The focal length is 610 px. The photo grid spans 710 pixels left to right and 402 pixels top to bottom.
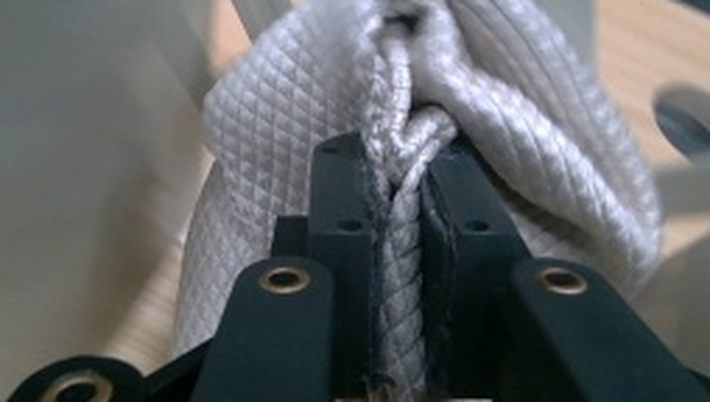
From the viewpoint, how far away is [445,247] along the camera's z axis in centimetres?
8.1

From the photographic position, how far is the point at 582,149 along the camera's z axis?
0.103 meters

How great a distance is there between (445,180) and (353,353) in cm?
2.8

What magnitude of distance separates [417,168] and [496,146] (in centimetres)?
1.3

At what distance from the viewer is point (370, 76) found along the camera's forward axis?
0.096m

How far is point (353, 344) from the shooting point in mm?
81

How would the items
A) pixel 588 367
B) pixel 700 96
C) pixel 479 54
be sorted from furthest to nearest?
pixel 700 96, pixel 479 54, pixel 588 367

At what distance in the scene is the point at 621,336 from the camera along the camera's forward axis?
64 millimetres

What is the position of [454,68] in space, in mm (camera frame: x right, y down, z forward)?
(16, -22, 98)

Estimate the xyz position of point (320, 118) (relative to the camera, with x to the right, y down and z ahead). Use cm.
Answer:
(-0.6, -1.4, 10.3)

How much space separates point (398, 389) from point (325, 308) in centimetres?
2.7

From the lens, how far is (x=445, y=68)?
0.098 metres

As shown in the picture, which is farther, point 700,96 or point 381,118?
point 700,96

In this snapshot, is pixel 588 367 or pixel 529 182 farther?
pixel 529 182

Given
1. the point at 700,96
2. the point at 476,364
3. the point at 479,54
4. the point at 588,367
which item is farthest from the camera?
the point at 700,96

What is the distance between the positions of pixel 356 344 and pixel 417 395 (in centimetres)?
1.4

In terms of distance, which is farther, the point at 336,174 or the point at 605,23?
the point at 605,23

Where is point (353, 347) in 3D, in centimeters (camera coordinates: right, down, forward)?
(0.0, 1.9, 8.1)

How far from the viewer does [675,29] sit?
1.055 ft

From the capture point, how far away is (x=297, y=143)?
10.5 centimetres

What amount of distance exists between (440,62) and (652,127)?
0.223 m

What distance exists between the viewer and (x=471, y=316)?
8.1 centimetres

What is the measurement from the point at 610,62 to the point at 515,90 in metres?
0.224
